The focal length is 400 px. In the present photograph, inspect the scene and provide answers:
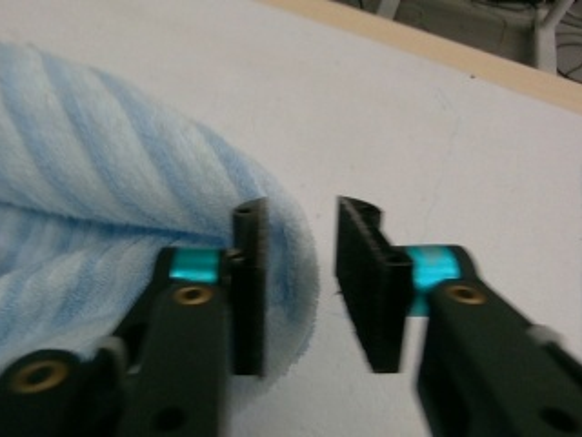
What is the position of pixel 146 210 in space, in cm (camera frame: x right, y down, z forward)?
(-4.4, -0.3, 11.8)

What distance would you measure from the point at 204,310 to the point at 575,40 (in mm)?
2096

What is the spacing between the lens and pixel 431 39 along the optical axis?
0.308m

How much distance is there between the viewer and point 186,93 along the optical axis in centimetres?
22.6

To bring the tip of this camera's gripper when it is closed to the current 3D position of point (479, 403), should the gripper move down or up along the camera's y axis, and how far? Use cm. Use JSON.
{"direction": "down", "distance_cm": 1.8}

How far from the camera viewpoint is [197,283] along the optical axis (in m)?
0.072

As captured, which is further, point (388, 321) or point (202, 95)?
point (202, 95)

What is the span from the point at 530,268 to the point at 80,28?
29.6 cm

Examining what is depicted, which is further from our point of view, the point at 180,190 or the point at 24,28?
the point at 24,28

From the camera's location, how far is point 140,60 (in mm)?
239

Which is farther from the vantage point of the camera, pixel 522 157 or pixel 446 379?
pixel 522 157

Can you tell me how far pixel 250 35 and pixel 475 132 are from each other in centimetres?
15.8

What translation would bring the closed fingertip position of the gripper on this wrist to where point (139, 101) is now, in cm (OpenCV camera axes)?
(-4.7, -4.3, 0.6)

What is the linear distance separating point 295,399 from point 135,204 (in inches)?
3.45

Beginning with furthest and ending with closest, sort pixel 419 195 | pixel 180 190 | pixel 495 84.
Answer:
1. pixel 495 84
2. pixel 419 195
3. pixel 180 190

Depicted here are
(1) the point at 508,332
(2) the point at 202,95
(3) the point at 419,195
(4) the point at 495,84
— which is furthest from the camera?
(4) the point at 495,84

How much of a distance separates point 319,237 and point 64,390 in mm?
140

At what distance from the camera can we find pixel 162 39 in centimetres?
25.5

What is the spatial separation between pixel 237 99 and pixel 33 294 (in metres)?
0.150

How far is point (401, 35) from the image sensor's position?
0.302 m

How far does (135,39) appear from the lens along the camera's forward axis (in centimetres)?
25.1

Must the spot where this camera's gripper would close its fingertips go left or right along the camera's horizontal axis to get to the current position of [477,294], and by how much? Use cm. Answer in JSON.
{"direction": "right", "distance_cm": 3.3}

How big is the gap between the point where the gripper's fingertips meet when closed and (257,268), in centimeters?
3.7

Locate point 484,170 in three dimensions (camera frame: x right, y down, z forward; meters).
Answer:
(0.105, -0.026, 0.223)

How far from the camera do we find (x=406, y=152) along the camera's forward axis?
0.222 metres

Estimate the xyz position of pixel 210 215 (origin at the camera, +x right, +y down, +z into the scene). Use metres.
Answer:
(-0.023, -0.001, 0.112)

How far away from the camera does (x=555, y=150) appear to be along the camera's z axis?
0.241 metres
